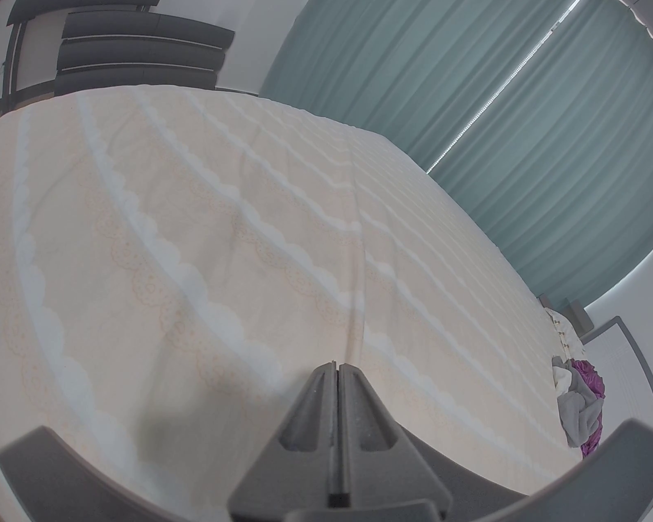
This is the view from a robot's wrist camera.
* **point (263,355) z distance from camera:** 4.3 in.
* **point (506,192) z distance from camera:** 42.3 in.
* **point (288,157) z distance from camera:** 10.6 in.
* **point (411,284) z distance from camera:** 9.0 in.
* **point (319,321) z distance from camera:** 5.5 in.
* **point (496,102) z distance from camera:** 34.1 in.
